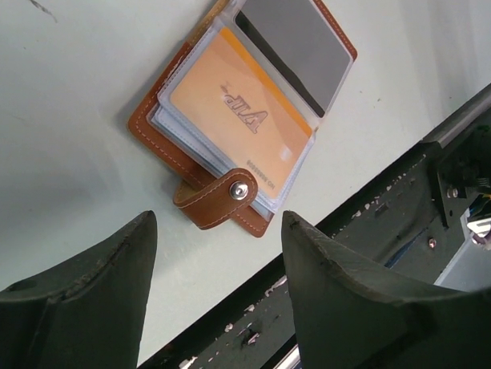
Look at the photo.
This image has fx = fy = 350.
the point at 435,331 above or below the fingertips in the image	below
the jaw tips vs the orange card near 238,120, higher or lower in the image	lower
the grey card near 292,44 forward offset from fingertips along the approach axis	0.113 metres
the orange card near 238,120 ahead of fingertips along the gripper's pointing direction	0.061 metres
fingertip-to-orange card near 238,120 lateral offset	0.011 metres right
